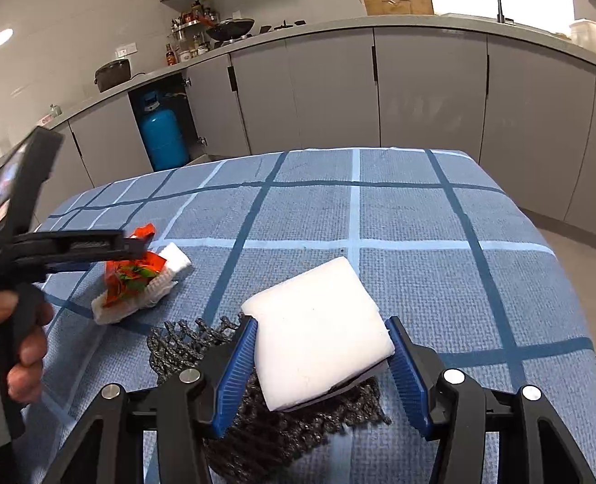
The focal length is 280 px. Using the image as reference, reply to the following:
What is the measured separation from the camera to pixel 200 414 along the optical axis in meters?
0.063

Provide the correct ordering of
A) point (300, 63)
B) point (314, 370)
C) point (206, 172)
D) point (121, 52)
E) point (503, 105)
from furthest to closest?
point (121, 52), point (300, 63), point (503, 105), point (206, 172), point (314, 370)

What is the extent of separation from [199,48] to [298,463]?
224.4 cm

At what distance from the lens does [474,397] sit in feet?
0.187

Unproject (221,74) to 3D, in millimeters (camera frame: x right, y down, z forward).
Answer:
(-453, -954, 1358)

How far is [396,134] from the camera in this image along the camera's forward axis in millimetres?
1044

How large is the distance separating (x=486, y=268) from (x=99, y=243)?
0.291 meters

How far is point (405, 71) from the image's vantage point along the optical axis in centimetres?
85.4

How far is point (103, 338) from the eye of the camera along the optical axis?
0.193 metres

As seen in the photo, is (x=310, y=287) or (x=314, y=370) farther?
(x=310, y=287)

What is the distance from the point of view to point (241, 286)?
219mm

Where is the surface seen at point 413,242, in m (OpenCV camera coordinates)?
(0.097, 0.000, 0.223)

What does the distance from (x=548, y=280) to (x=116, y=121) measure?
181.4 centimetres

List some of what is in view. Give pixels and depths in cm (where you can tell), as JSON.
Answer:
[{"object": "white foam block", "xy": [316, 332], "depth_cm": 10.9}, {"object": "black mesh net", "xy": [272, 435]}]

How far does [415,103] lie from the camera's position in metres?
0.913

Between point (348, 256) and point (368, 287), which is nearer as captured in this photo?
point (368, 287)

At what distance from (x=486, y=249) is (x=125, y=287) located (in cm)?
30.2

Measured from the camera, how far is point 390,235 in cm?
23.4
